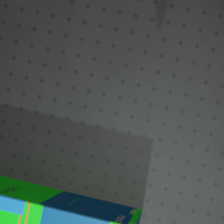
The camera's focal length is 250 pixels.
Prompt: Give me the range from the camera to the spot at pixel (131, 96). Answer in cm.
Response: 23.4 centimeters.

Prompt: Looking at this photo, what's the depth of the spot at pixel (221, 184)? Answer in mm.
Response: 205 millimeters.

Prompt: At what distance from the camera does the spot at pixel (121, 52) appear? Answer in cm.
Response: 23.9 centimeters.

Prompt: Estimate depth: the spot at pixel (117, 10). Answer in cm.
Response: 24.2 centimeters.

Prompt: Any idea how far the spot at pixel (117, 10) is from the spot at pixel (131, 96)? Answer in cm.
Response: 7.6 centimeters.

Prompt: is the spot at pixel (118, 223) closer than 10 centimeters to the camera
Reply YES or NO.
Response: NO.

